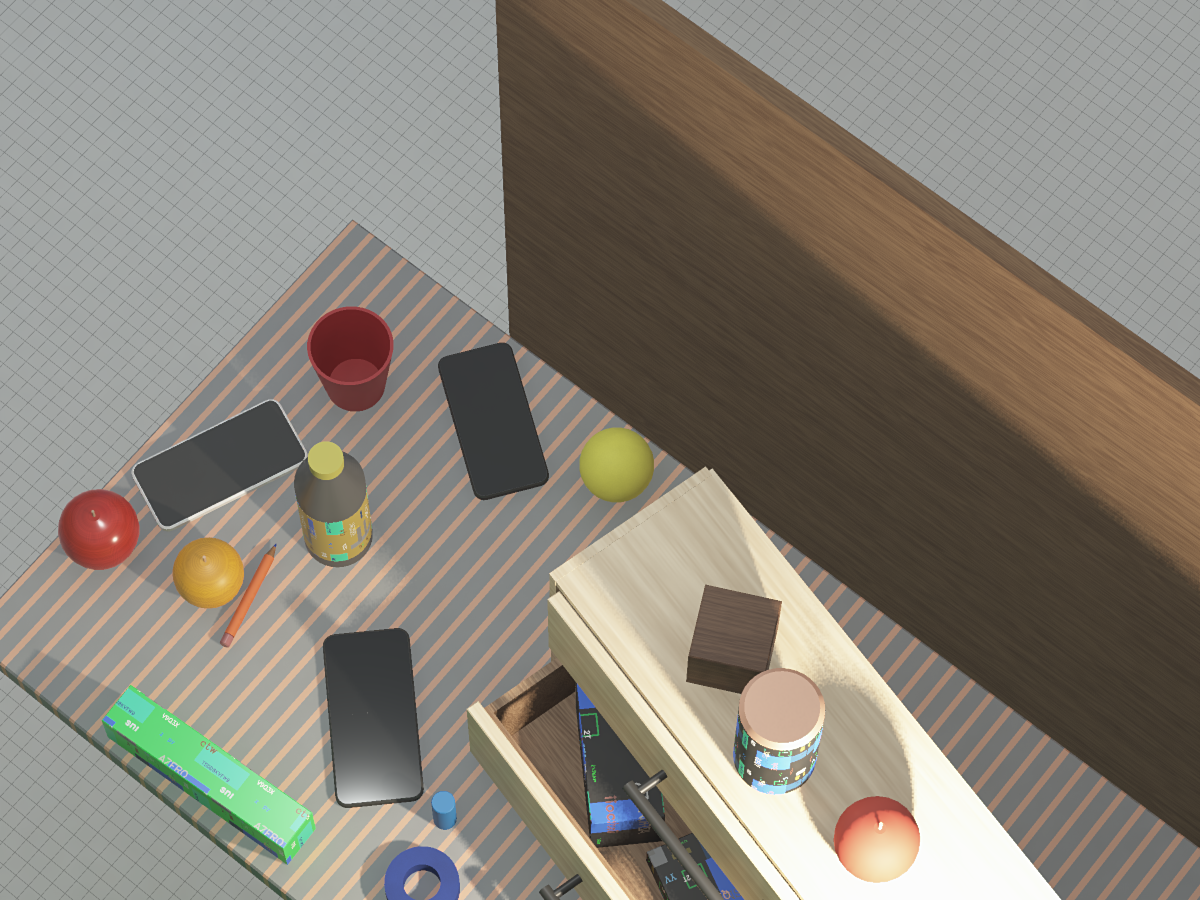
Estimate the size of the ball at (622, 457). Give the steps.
True size ≈ 6.5 cm
Edges: (590, 491), (642, 438)
Size in the image = √((642 − 590)² + (491 − 438)²) = 74 px
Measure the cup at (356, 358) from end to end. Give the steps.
True size ≈ 9.1 cm
Edges: (332, 310), (377, 400)
Size in the image = √((377 − 332)² + (400 − 310)²) = 101 px
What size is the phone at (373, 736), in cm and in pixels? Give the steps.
True size ≈ 15.8 cm
Edges: (364, 631), (380, 804)
Size in the image = √((380 − 364)² + (804 − 631)²) = 174 px
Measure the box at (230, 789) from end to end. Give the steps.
True size ≈ 20.3 cm
Edges: (113, 706), (304, 842)
Size in the image = √((304 − 113)² + (842 − 706)²) = 234 px
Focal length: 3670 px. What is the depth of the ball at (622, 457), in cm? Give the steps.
Distance = focal length × true size ÷ size in the image = 3670 × 6.5 ÷ 74 = 322.4 cm
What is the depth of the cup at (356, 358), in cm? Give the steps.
Distance = focal length × true size ÷ size in the image = 3670 × 9.1 ÷ 101 = 330.7 cm
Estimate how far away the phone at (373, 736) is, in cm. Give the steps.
Distance = focal length × true size ÷ size in the image = 3670 × 15.8 ÷ 174 = 333.3 cm
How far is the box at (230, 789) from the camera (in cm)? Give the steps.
Distance = focal length × true size ÷ size in the image = 3670 × 20.3 ÷ 234 = 318.4 cm
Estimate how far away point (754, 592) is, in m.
2.96
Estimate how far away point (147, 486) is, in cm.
327.2
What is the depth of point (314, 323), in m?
3.34
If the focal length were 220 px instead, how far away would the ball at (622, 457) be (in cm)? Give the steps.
Distance = focal length × true size ÷ size in the image = 220 × 6.5 ÷ 74 = 19.3 cm
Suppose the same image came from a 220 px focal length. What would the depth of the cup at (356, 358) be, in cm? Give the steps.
Distance = focal length × true size ÷ size in the image = 220 × 9.1 ÷ 101 = 19.8 cm
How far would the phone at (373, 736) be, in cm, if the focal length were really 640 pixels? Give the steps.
Distance = focal length × true size ÷ size in the image = 640 × 15.8 ÷ 174 = 58.1 cm
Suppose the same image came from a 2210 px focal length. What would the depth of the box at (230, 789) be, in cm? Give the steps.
Distance = focal length × true size ÷ size in the image = 2210 × 20.3 ÷ 234 = 191.7 cm
